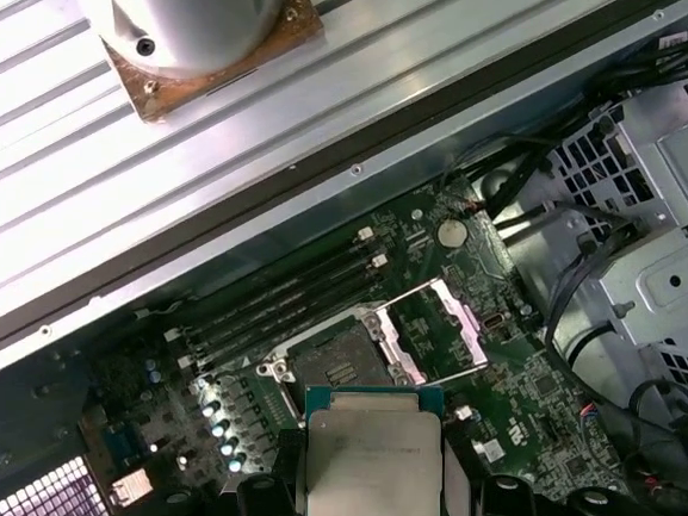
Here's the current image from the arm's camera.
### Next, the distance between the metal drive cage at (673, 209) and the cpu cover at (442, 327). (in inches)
Roughly 6.0 inches.

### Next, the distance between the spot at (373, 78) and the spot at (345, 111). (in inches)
Roughly 1.4 inches.

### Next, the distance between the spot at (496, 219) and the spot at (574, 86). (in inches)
Roughly 4.2 inches.

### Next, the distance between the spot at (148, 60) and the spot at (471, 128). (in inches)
Roughly 10.2 inches.

